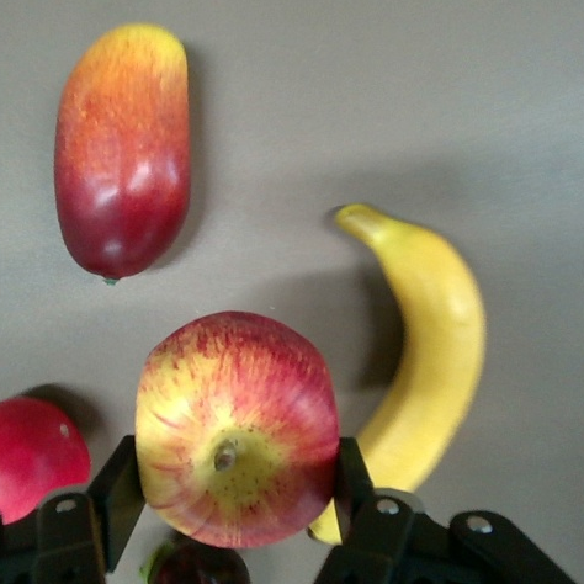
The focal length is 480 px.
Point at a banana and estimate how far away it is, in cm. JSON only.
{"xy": [403, 441], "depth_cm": 24.7}
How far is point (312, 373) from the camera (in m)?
0.14
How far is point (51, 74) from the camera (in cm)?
26.1
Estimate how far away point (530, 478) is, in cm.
28.8
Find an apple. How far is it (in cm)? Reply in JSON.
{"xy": [238, 417], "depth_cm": 13.5}
